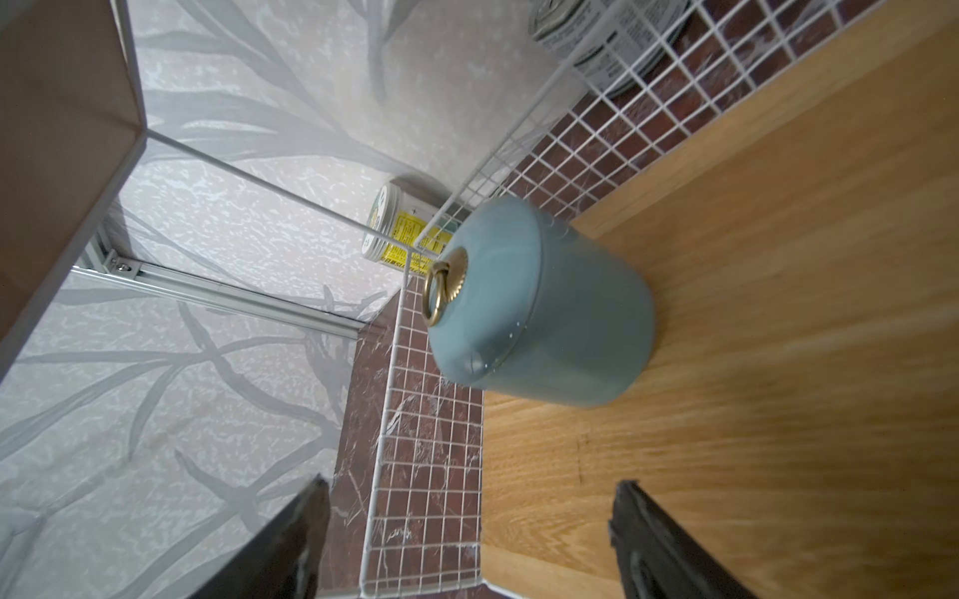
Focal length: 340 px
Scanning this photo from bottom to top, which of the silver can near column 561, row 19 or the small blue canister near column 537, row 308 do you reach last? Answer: the silver can
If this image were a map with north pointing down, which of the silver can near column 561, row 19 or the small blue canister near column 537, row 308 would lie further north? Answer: the small blue canister
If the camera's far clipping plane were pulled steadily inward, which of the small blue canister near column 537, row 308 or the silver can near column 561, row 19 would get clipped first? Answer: the silver can
